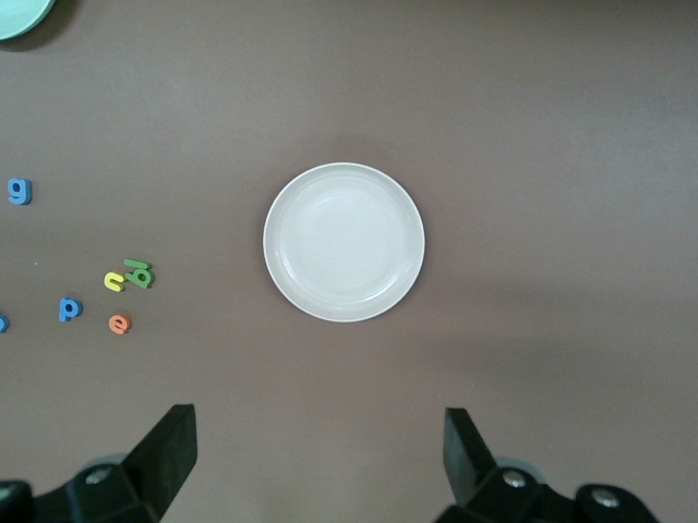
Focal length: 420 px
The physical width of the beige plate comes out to 7.9 inches.
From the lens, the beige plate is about 21.2 inches away.
